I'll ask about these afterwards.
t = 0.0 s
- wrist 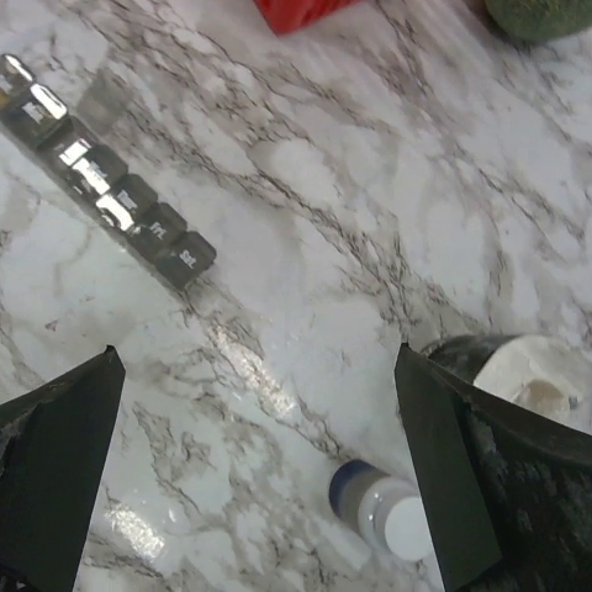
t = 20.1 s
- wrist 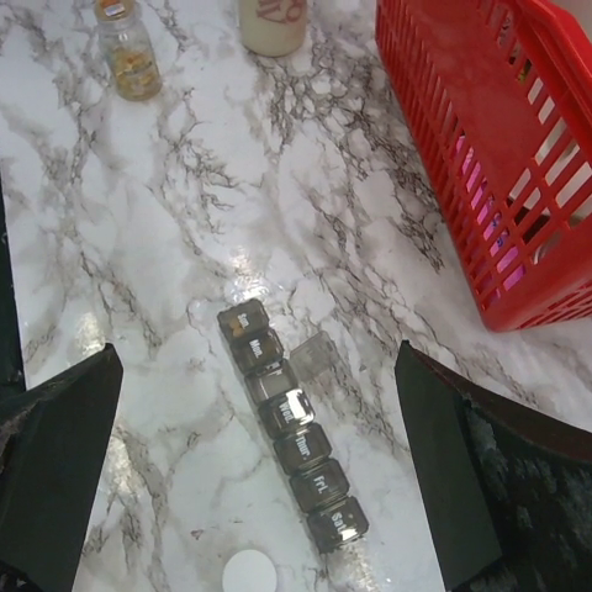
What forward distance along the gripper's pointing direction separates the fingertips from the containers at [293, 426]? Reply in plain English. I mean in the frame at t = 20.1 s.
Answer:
Measured along the approach axis, the fingertips are short of the containers at [293, 426] by 8.2 cm.
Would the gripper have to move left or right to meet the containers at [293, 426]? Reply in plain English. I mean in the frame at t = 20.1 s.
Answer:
Relative to the gripper, the containers at [293, 426] are on the right.
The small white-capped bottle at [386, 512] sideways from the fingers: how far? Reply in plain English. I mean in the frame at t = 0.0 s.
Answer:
The lateral offset of the small white-capped bottle at [386, 512] from the gripper fingertips is 7.4 cm to the right.
